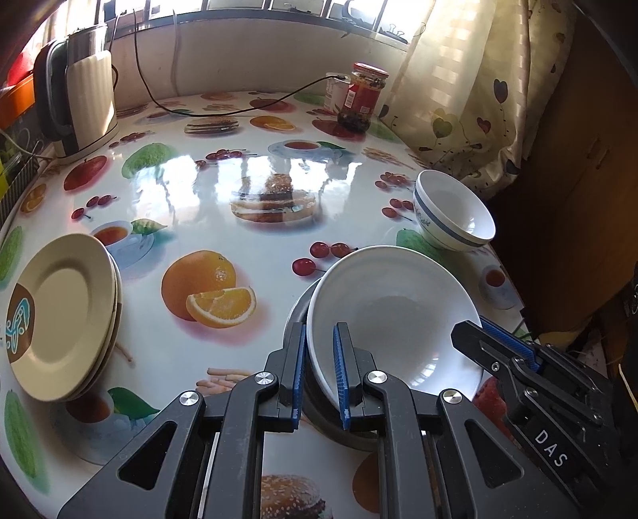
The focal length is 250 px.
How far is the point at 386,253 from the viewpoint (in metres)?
0.150

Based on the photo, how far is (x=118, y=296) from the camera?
0.462 ft

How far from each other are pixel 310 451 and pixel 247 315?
112 mm

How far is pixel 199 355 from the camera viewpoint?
153mm

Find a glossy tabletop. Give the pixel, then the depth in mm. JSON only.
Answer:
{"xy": [207, 223], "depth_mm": 219}

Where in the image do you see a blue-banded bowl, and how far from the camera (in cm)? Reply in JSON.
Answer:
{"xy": [455, 211], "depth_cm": 27.4}

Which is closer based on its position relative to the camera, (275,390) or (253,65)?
(275,390)

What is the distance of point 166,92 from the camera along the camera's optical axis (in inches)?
15.20

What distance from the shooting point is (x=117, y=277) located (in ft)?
0.483

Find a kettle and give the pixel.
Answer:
[85, 103]

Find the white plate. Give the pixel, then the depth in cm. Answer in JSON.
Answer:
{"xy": [398, 315], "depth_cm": 15.5}

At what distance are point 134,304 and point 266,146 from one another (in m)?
0.272

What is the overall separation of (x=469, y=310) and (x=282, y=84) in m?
0.624

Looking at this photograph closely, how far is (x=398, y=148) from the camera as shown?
0.418 m

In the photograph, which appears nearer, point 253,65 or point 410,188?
point 410,188

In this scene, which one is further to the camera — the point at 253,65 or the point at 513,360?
the point at 253,65

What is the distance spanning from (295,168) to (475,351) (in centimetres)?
28.3

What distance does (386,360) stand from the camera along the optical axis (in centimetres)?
14.5

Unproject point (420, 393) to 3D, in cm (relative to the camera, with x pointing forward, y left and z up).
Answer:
(7.1, -3.6, -4.3)

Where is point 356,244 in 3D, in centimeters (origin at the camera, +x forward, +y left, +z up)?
(24.6, -4.0, 2.3)

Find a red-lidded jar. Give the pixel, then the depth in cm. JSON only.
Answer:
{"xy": [363, 98], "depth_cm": 36.0}

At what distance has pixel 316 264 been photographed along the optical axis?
0.725 ft
